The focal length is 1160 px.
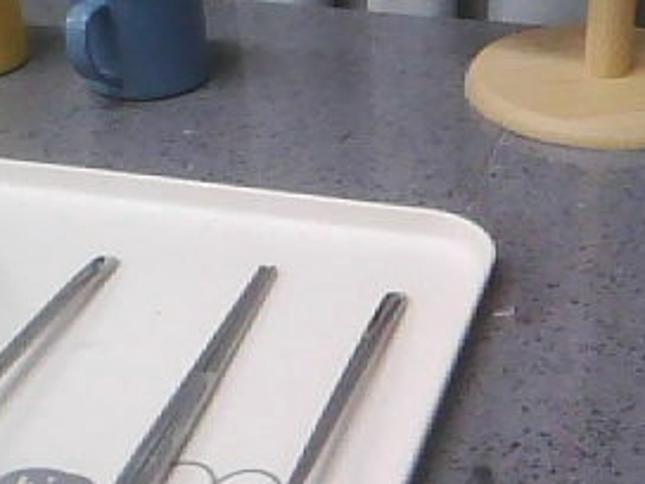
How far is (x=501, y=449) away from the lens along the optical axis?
0.38 meters

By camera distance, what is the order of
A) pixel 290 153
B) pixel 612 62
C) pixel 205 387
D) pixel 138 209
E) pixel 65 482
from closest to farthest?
pixel 65 482 < pixel 205 387 < pixel 138 209 < pixel 290 153 < pixel 612 62

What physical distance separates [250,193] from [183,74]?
15.4 centimetres

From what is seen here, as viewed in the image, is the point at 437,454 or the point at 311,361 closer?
the point at 437,454

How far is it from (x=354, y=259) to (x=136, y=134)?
0.17 m

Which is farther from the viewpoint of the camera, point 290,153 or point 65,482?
point 290,153

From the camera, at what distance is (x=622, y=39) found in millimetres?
612

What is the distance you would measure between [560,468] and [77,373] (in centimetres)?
17.4

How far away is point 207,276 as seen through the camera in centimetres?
47.7

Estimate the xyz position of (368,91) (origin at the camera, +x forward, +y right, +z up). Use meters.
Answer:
(0.637, 0.025, 0.082)

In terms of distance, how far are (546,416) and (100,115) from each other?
323 millimetres

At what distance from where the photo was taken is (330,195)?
535 mm

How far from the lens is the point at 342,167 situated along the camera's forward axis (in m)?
0.56

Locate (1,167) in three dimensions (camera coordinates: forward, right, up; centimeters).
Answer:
(55.4, -14.4, 3.4)

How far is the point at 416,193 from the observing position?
1.749 feet

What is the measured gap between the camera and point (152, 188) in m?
0.53

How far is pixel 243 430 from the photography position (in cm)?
39.4

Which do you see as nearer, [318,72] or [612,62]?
[612,62]

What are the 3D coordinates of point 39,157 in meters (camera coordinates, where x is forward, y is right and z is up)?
(0.579, -0.134, 0.040)

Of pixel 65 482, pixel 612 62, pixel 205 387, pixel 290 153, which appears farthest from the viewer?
pixel 612 62

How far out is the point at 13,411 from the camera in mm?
409

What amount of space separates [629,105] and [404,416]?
0.26m

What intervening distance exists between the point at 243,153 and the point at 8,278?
14.0 centimetres
